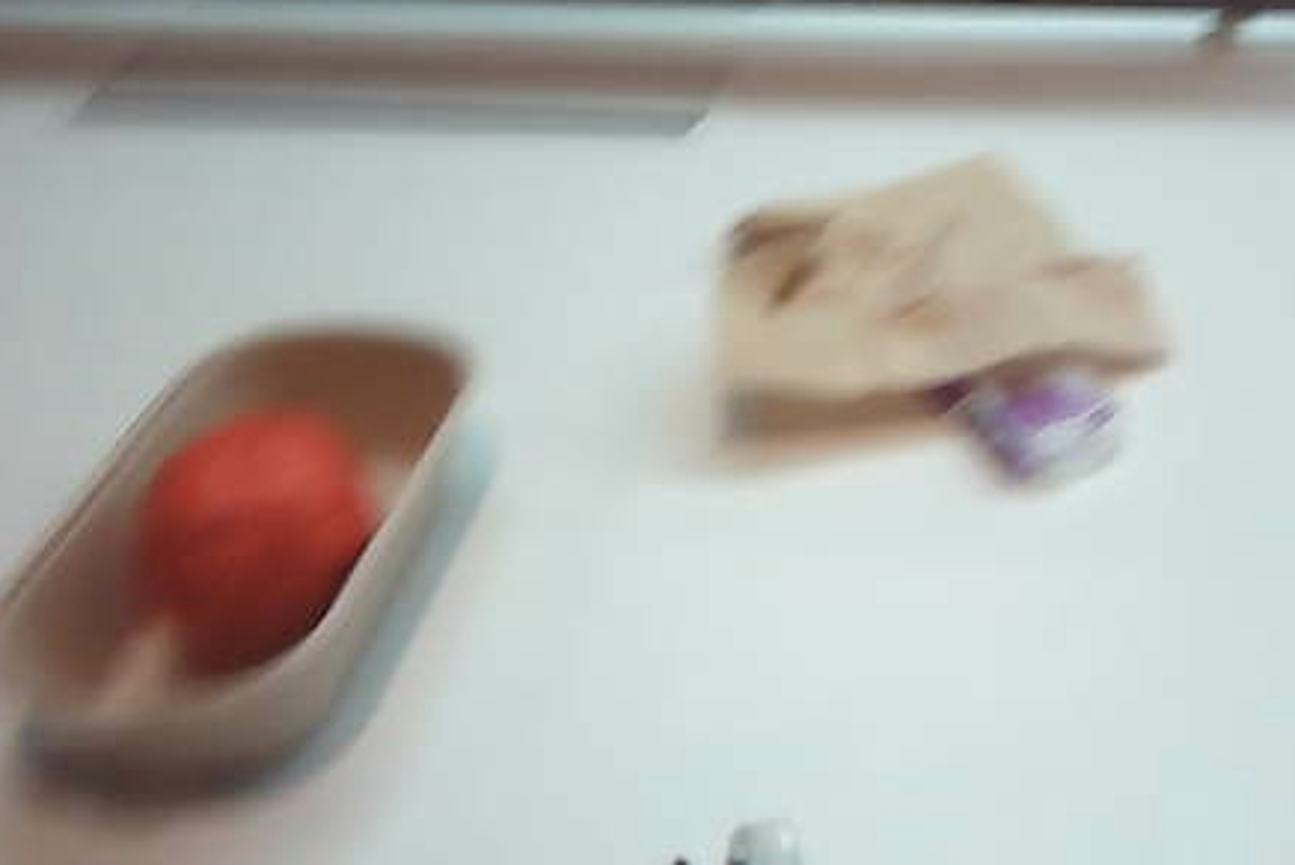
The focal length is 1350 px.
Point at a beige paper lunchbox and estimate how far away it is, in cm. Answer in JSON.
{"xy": [78, 700], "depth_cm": 38.1}
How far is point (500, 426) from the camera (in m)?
0.553
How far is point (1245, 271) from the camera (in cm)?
63.9
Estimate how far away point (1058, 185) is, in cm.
71.5
